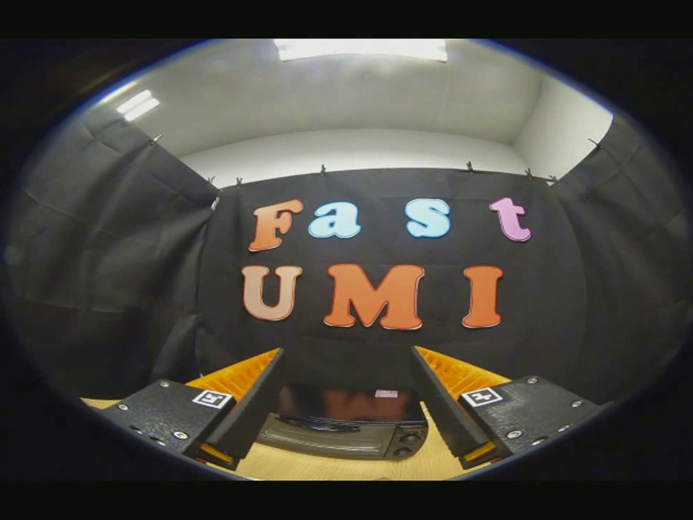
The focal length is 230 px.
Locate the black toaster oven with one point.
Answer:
(343, 430)

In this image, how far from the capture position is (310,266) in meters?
0.952

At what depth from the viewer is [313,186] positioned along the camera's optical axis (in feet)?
3.607

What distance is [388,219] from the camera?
0.964 metres

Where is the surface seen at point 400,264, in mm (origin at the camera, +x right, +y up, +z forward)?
(208, -20, 883)

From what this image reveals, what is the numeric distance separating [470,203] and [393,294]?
23.48 inches

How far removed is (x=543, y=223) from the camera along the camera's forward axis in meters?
0.823

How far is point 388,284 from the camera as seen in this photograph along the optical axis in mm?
865

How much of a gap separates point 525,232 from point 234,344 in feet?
4.814

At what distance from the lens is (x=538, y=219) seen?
0.836 meters

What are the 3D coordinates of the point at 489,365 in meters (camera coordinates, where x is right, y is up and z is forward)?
(0.550, -0.463, 0.680)

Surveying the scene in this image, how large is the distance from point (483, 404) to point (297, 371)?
0.902m

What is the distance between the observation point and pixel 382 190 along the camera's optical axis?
1029mm

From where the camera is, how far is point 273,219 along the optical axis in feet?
3.540

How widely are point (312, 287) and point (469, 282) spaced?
62.2 centimetres

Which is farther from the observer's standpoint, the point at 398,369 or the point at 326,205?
the point at 326,205
